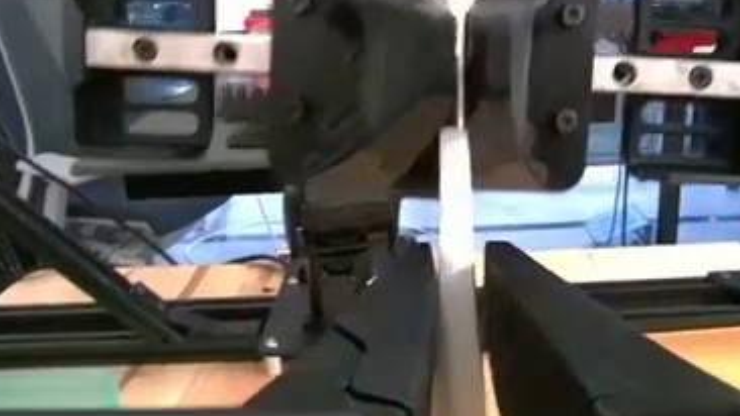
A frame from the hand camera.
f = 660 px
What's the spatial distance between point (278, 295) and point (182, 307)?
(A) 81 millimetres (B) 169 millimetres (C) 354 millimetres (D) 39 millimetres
A
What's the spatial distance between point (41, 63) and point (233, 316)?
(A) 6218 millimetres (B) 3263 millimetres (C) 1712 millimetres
C
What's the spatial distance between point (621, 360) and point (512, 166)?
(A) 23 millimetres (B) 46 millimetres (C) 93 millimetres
C
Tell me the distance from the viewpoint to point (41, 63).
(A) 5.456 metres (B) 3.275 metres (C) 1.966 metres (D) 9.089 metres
C
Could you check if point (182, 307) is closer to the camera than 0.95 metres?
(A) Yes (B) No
A
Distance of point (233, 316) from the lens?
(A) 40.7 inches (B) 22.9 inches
B
